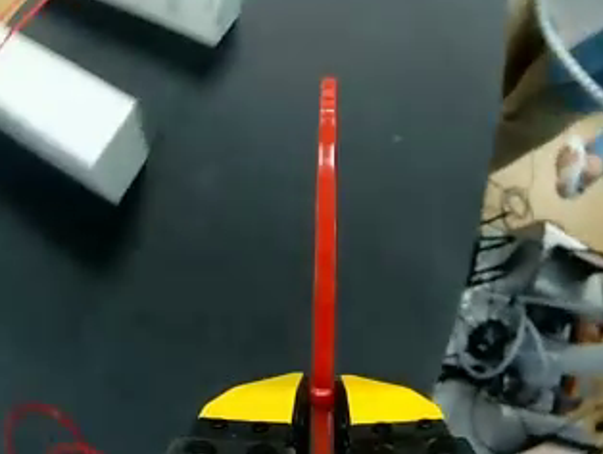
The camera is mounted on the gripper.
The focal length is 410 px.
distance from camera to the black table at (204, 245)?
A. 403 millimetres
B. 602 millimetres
A

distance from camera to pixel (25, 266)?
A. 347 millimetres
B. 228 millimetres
A

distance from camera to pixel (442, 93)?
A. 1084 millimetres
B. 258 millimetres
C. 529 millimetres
C

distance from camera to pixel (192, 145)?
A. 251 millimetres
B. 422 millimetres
B

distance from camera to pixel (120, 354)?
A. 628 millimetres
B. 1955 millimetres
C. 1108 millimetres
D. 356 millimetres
D

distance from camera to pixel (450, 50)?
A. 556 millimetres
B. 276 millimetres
A

